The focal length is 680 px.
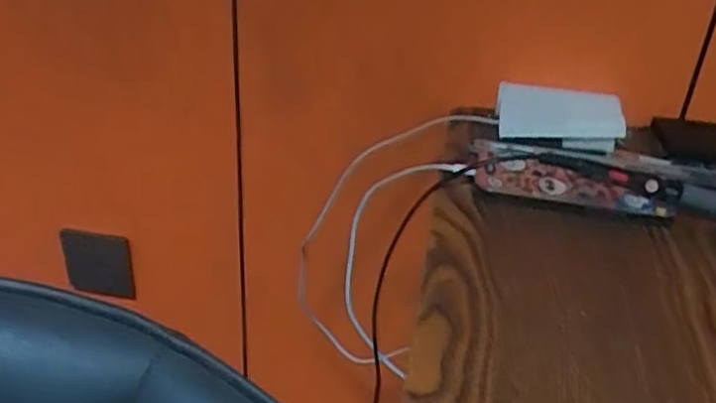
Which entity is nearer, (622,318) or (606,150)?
(622,318)

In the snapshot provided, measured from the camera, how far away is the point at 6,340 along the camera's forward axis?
0.50 meters

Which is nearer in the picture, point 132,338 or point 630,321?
point 630,321

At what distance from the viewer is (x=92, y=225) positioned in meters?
0.80

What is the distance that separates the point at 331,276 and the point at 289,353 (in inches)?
13.77

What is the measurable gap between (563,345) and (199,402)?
27.0 cm

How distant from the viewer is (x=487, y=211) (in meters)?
0.47

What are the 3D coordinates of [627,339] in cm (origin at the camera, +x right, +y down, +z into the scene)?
(14.5, 7.5, 36.7)

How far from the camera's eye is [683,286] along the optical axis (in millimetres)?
406

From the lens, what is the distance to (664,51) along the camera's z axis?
1.713 ft

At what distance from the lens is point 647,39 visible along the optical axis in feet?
1.67

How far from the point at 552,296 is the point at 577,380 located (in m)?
0.06

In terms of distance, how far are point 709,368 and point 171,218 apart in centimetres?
57.7

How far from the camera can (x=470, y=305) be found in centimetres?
37.9

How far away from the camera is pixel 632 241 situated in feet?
1.45

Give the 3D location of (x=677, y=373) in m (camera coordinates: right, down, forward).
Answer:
(0.164, 0.088, 0.348)

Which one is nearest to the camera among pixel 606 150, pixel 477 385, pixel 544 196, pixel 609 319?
pixel 477 385

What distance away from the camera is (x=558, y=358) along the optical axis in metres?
0.35

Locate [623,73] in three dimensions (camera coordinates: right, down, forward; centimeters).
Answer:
(20.6, -9.9, 52.9)

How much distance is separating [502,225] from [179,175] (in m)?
0.34

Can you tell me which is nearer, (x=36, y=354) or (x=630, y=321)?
(x=630, y=321)

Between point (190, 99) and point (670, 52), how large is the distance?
0.36 m

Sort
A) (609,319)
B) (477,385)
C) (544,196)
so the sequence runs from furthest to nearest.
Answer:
1. (544,196)
2. (609,319)
3. (477,385)
